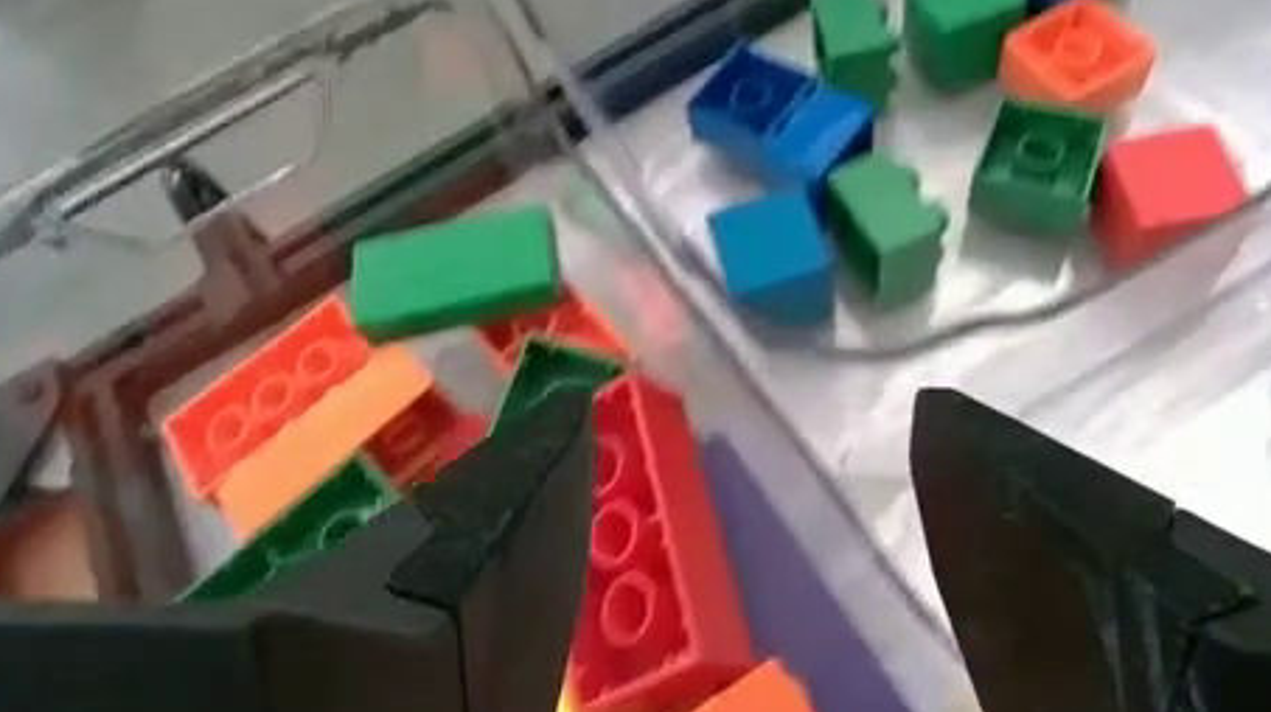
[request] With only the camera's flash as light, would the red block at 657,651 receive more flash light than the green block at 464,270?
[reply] yes
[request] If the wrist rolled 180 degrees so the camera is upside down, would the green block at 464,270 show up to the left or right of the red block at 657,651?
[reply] right
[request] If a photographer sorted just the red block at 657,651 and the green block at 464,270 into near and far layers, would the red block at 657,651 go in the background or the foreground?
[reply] the foreground
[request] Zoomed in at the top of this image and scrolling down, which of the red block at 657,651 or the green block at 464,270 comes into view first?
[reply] the green block
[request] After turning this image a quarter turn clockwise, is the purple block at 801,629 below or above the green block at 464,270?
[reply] below
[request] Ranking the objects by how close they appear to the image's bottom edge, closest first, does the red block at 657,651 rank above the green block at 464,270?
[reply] yes
